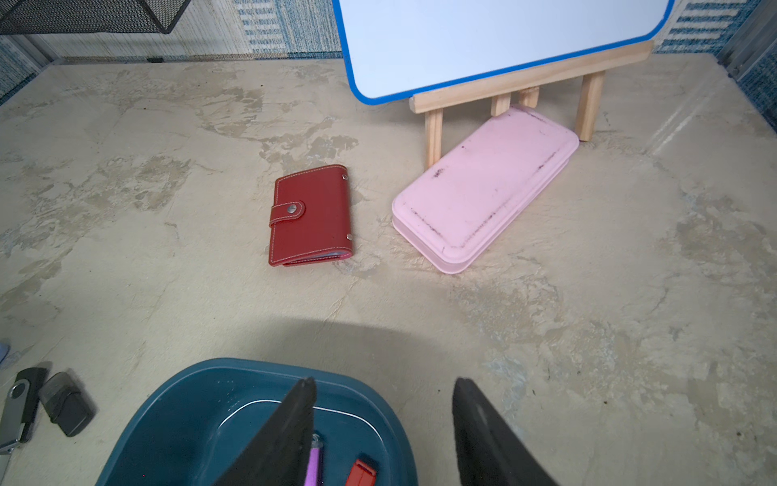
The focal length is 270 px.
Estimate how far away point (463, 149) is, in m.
0.28
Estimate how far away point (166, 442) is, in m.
0.17
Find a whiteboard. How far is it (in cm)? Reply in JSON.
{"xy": [417, 46], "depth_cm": 23.1}
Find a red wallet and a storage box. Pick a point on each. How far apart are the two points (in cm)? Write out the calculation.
Red wallet: at (311, 237), depth ~ 26.3 cm
Storage box: at (459, 205), depth ~ 25.2 cm
Difference in the image plane ~ 14.2 cm
Depth difference = 26.3 - 25.2 = 1.1 cm
Total distance = sqrt(difference in the image plane**2 + depth difference**2) = sqrt(14.2**2 + 1.1**2) = 14.2 cm
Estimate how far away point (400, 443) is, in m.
0.14
